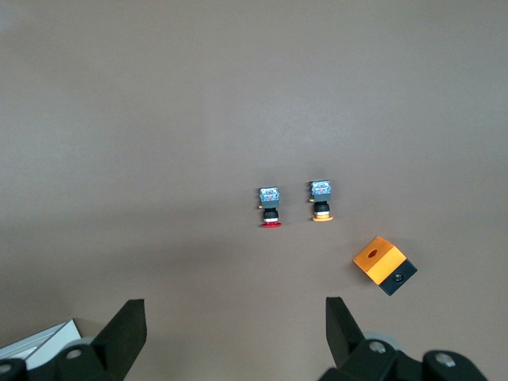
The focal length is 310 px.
the orange block width: 7.0 cm
the orange block camera distance: 55.4 cm
